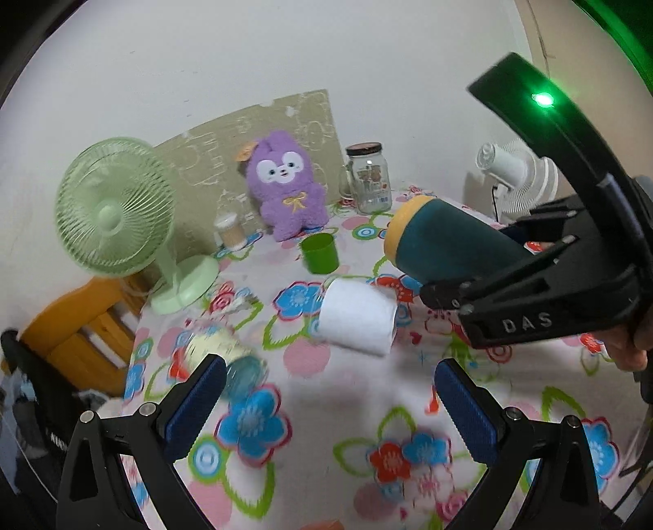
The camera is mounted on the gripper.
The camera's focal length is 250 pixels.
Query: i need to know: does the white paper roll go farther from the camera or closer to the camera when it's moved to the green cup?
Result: Farther
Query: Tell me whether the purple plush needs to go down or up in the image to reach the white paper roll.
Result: Down
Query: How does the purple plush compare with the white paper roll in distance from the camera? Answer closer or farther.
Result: Farther
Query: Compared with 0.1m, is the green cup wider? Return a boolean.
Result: False
